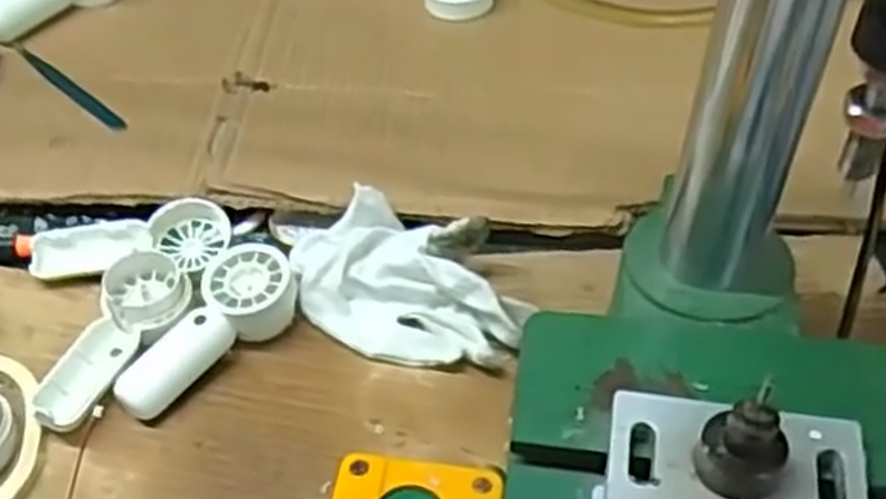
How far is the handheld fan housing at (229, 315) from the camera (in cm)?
52.7
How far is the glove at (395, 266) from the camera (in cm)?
53.8
